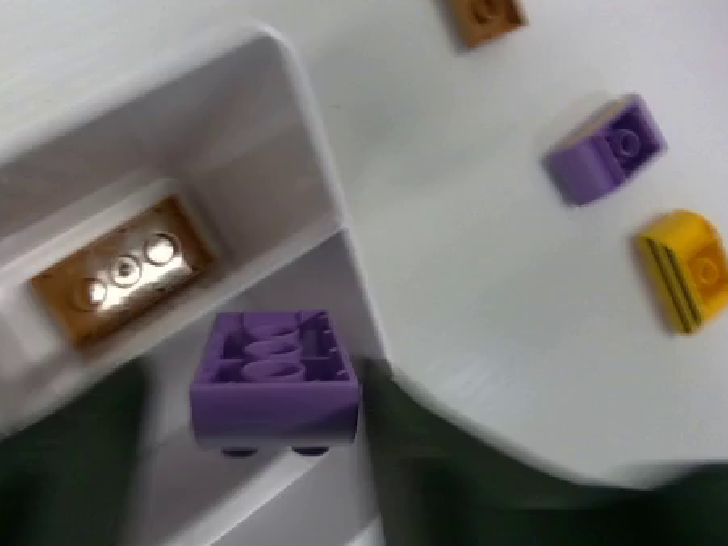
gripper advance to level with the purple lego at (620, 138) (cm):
17.8
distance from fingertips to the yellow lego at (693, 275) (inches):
11.5
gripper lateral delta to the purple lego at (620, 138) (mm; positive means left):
-180
